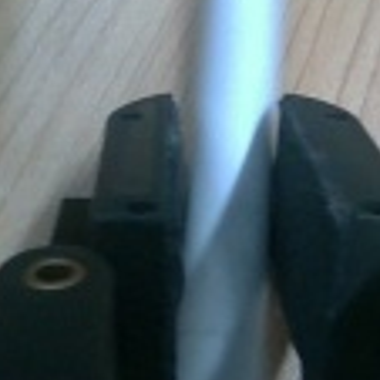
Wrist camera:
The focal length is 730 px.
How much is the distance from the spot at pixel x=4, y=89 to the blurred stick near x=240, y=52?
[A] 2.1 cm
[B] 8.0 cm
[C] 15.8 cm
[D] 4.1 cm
D
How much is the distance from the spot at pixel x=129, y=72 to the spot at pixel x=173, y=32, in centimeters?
1.0 cm
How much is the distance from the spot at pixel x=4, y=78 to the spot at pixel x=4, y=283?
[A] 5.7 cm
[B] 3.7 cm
A
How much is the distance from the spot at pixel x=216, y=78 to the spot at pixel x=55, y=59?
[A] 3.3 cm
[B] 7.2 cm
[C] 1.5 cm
A
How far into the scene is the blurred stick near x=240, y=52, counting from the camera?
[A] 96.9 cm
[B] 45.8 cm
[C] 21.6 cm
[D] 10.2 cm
D
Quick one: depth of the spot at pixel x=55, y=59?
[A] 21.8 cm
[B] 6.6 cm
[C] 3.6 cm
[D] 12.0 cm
D
